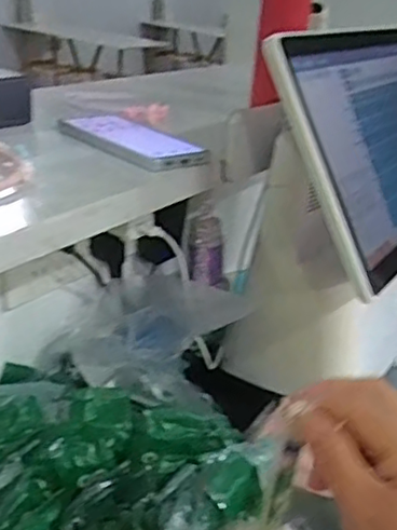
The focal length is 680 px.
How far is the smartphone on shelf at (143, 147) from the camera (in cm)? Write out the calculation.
Opposite edges: (72, 118), (198, 165)
True size ≈ 14.0 cm
Size in the image = √((198 − 72)² + (165 − 118)²) = 134 px
Depth = focal length × true size / size in the image = 680 × 14.0 / 134 = 71.0 cm
